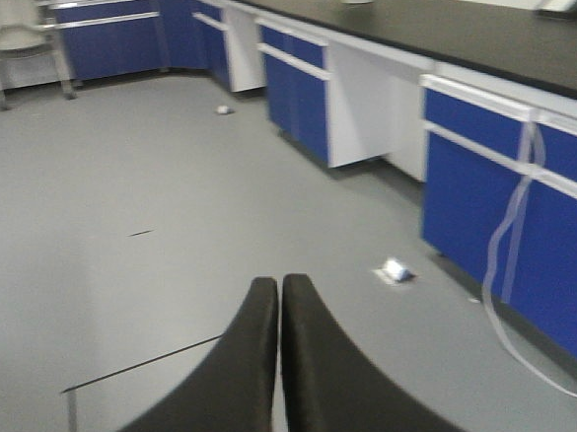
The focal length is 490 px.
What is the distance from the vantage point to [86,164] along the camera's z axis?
8.431 feet

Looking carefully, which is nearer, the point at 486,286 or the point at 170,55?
the point at 486,286

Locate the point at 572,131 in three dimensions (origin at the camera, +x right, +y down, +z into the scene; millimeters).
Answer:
(612, -183, 1049)

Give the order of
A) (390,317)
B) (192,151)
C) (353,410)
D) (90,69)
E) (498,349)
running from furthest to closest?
(90,69) > (192,151) > (390,317) > (498,349) > (353,410)

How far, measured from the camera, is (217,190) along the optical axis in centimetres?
223.6

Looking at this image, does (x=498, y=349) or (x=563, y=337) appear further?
(x=498, y=349)

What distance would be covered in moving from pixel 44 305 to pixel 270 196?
0.981 metres

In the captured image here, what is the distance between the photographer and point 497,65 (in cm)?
117.9

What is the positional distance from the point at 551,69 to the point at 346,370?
1.262 m

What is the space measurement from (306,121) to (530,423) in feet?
5.036

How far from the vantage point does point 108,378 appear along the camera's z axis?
1.359m

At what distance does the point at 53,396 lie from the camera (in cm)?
131.6

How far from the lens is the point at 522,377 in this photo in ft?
4.252

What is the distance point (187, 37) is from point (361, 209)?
2333 millimetres

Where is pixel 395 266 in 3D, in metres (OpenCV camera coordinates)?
(0.358, 0.171, 1.644)

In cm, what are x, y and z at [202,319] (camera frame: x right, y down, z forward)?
(-27.1, 32.4, 153.5)

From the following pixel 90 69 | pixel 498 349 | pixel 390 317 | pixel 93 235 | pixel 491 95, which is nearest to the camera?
pixel 491 95

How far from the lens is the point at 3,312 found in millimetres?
1608

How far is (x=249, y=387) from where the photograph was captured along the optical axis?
72mm

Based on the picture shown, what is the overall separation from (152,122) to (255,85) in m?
0.751

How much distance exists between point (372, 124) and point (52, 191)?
61.34 inches

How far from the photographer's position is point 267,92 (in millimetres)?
2618
